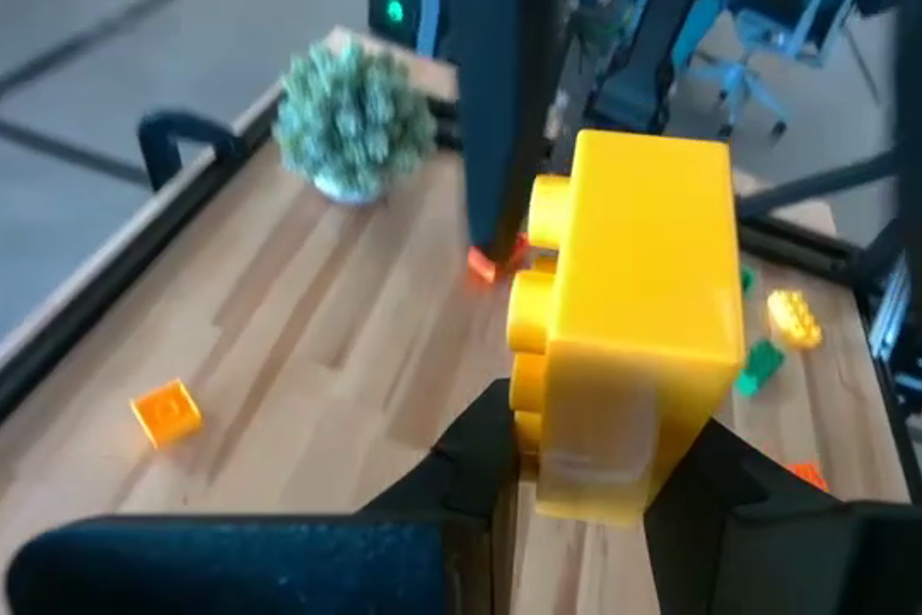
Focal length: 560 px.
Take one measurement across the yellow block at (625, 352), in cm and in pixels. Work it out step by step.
Real size ≈ 6.4 cm
Opposite edges: (625, 134), (625, 521)
Size in the image = 521 − 134 = 387 px
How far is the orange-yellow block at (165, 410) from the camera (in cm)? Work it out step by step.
Real size ≈ 3.8 cm
Opposite edges: (156, 390), (179, 437)
Size in the image = √((179 − 156)² + (437 − 390)²) = 52 px
Distance from the camera = focal length × real size ÷ size in the image = 560 × 3.8 ÷ 52 = 40.9 cm
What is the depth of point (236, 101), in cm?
208.7
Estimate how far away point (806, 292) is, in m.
0.695
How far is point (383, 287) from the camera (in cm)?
52.5
